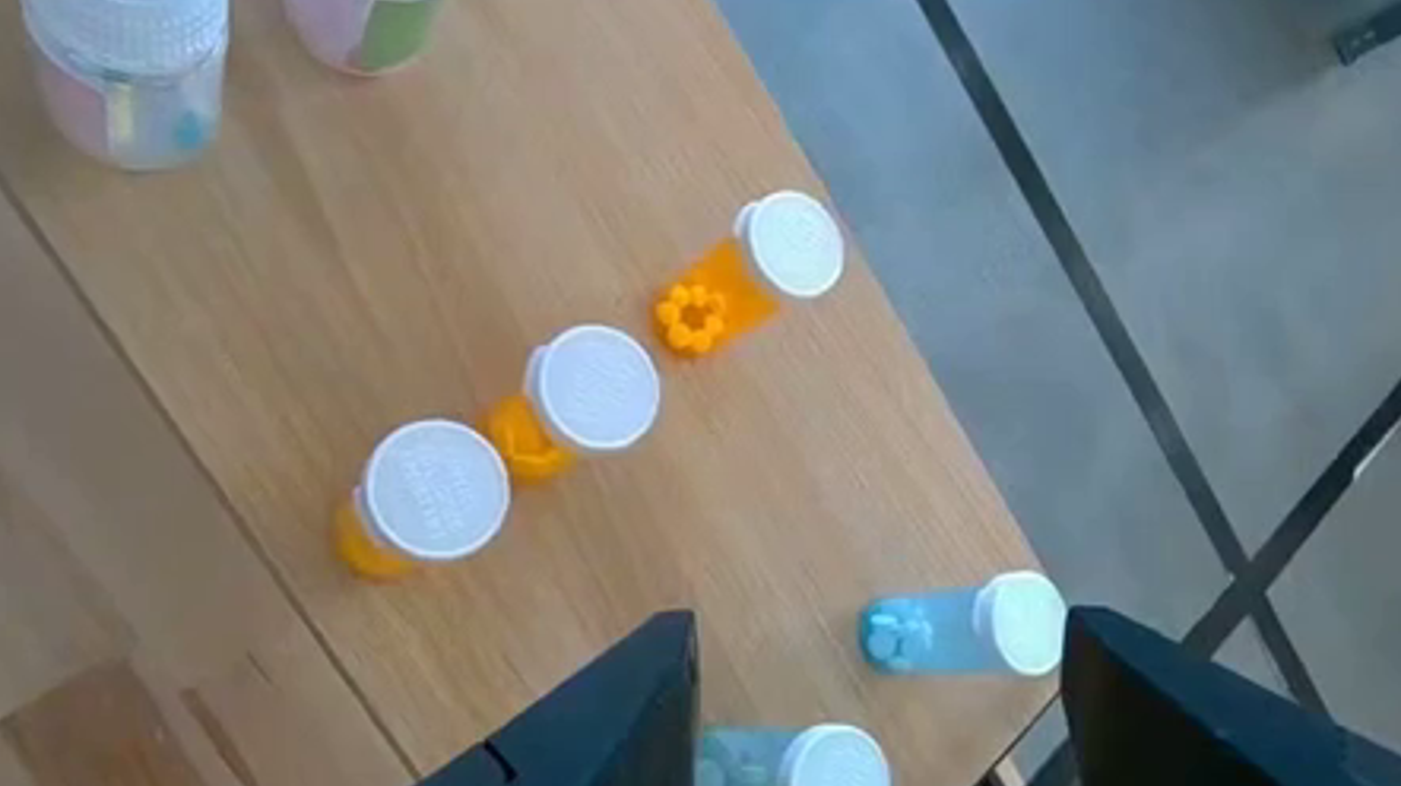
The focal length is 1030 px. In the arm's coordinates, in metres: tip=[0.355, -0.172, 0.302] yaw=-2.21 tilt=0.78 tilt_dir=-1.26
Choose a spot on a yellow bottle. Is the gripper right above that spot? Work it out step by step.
Yellow bottle: at (768, 267)
Spot straight below the gripper: (503, 689)
Error right in the image ~ 0.037 m
Error up in the image ~ 0.094 m
Image right, in the arm's axes = (cos(yaw), sin(yaw)) = (cos(-2.21), sin(-2.21)) = (-0.597, -0.803)
Image up, in the arm's axes = (-sin(yaw), cos(yaw)) = (0.803, -0.597)
Move = error right * image right + error up * image up = 0.037 * (-0.597, -0.803) + 0.094 * (0.803, -0.597) = (0.053, -0.086) m
New position = tip + move = (0.355, -0.172) + (0.053, -0.086) = (0.408, -0.258) m
Length of the move = sqrt(0.053**2 + (-0.086)**2) = 0.101 m
Lined up (within 0.02 m)? 0.101 >= 0.02, so no
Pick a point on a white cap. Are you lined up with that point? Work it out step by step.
White cap: at (439, 489)
Spot straight below the gripper: (503, 689)
Error right in the image ~ -0.031 m
Error up in the image ~ 0.033 m
Image right, in the arm's axes = (cos(yaw), sin(yaw)) = (cos(-2.21), sin(-2.21)) = (-0.597, -0.803)
Image up, in the arm's axes = (-sin(yaw), cos(yaw)) = (0.803, -0.597)
Move = error right * image right + error up * image up = -0.031 * (-0.597, -0.803) + 0.033 * (0.803, -0.597) = (0.045, 0.005) m
New position = tip + move = (0.355, -0.172) + (0.045, 0.005) = (0.400, -0.167) m
Length of the move = sqrt(0.045**2 + 0.005**2) = 0.045 m
Lined up (within 0.02 m)? 0.045 >= 0.02, so no
